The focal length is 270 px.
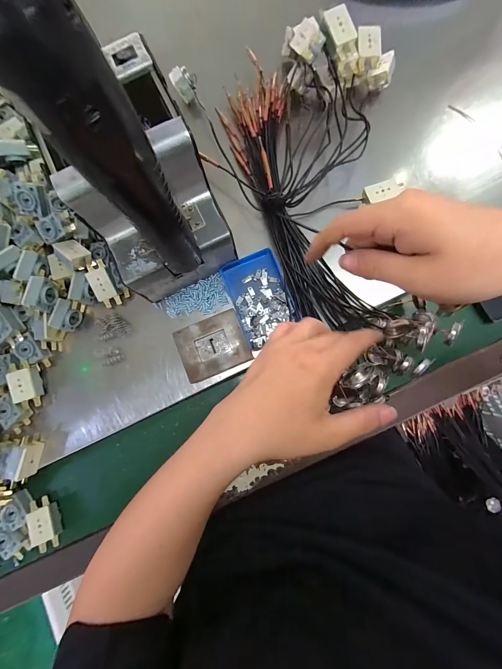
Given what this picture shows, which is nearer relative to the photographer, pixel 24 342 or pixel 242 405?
pixel 242 405

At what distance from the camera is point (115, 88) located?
0.11 m

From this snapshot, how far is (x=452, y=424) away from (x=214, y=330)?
0.80 m

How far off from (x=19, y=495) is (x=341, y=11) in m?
0.68

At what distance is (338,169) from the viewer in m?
0.41

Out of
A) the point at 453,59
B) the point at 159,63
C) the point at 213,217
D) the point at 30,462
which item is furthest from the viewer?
the point at 453,59

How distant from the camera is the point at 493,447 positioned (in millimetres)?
767

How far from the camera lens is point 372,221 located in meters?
0.18

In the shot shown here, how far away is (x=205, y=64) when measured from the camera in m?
0.47

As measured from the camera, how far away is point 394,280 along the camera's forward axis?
0.19 metres

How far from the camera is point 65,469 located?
34.9cm

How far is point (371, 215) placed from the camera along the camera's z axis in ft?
0.59

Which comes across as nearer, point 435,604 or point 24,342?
point 435,604

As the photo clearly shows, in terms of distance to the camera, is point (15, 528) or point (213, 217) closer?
point (213, 217)

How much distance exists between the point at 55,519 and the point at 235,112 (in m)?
0.58

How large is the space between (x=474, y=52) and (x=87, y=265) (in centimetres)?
74.8

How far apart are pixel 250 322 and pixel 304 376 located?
0.446 ft

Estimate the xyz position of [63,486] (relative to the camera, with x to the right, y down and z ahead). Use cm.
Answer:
(-24.3, 19.7, 34.9)

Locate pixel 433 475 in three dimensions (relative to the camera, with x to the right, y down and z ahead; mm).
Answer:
(547, 423, 806)

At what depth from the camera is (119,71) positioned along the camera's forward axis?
235 millimetres

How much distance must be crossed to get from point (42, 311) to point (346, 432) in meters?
0.36

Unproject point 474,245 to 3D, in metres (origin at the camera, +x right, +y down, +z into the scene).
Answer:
(0.130, -0.052, 0.157)

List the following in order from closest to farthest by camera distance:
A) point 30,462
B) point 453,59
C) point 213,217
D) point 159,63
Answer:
point 213,217
point 30,462
point 159,63
point 453,59
